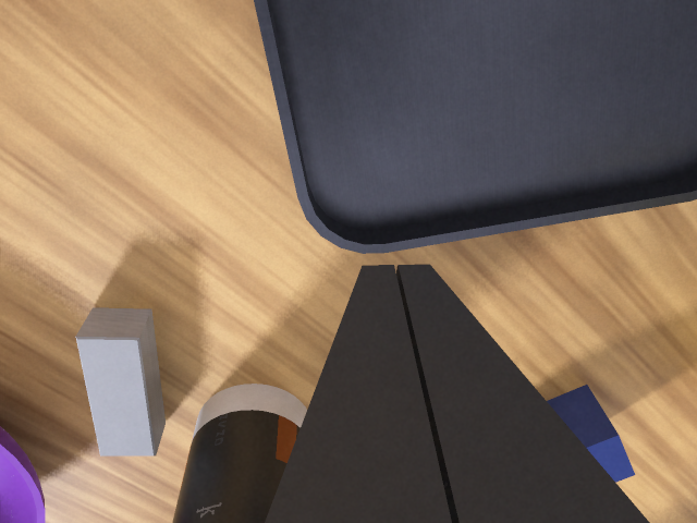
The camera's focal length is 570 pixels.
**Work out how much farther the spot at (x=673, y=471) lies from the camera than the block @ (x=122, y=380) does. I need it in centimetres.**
7.0 cm

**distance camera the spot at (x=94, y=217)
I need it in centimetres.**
19.2 cm

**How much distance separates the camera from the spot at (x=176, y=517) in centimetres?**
19.0 cm

